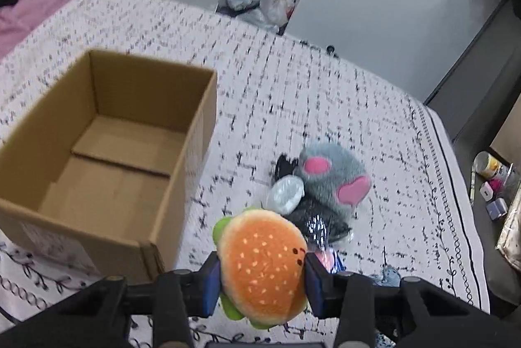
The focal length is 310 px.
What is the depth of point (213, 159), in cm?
35.9
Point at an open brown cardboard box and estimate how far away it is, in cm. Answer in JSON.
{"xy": [62, 104], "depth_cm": 25.1}
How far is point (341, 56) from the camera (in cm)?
151.7
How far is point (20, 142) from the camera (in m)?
0.196
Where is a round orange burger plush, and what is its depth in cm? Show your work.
Location: (262, 268)
Edges: (262, 209), (262, 325)
Span in the image = 325 - 209 = 116 px
Real span: about 5.5 cm
Depth = focal length * real span / span in the image = 310 * 5.5 / 116 = 14.7 cm
